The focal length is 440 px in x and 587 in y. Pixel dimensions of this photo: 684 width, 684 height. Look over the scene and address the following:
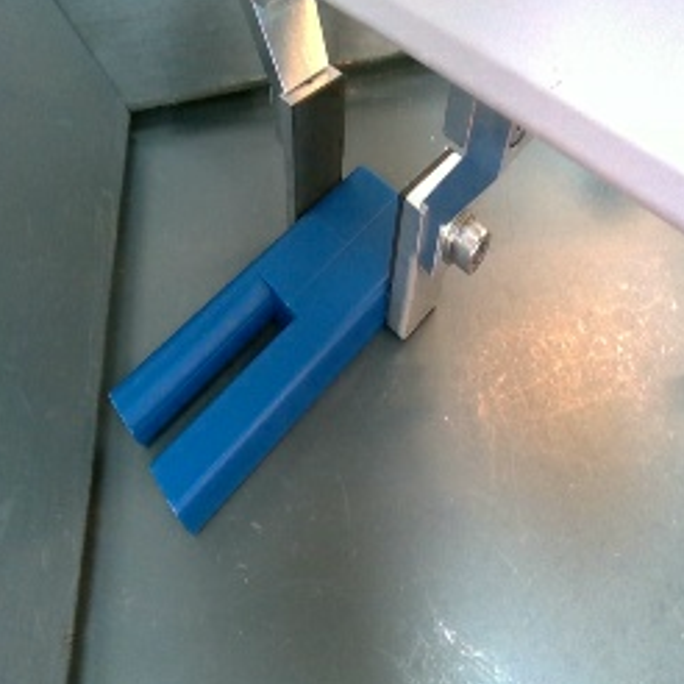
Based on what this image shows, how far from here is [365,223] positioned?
15.7 cm

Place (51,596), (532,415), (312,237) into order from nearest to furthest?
(51,596) < (532,415) < (312,237)

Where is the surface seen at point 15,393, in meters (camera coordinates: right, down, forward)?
(-0.084, 0.010, 0.108)

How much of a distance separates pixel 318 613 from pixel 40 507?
71 mm

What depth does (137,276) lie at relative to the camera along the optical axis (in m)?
0.157

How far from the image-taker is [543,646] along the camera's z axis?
0.338 ft

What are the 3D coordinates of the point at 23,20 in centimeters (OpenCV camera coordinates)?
(-11.8, -8.9, 15.8)

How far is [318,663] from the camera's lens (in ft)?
0.336

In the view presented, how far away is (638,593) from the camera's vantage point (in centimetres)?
10.7

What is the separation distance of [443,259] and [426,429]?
38 millimetres

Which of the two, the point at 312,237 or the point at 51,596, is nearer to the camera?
the point at 51,596

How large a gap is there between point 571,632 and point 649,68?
0.093m

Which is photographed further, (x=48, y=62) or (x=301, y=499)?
(x=48, y=62)

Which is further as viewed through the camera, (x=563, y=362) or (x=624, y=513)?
(x=563, y=362)

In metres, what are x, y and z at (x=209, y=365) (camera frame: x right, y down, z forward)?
(-0.044, 0.006, 0.144)

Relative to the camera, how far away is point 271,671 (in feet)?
0.334

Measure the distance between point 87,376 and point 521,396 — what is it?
12.9 centimetres

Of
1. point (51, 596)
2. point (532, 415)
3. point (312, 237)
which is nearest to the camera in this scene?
point (51, 596)

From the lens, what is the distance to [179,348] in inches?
5.54

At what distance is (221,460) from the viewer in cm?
11.8

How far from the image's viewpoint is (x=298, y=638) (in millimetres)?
105

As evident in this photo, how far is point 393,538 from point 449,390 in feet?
0.126

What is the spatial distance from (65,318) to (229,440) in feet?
0.189
